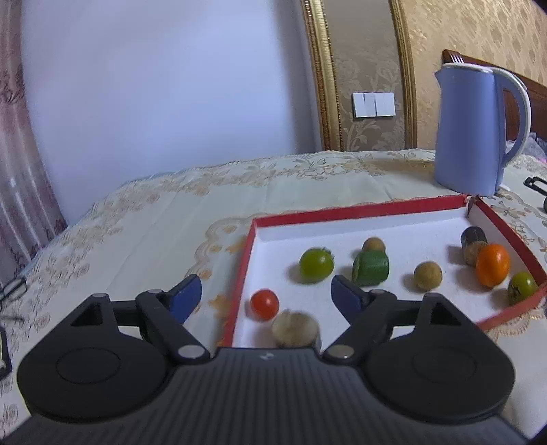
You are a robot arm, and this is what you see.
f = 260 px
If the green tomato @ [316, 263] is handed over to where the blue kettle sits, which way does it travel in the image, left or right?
right
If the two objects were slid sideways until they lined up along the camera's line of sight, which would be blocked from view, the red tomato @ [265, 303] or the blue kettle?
the blue kettle
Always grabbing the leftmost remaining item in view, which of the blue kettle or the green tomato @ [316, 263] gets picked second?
the blue kettle
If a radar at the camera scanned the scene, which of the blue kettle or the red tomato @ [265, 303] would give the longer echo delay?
the blue kettle
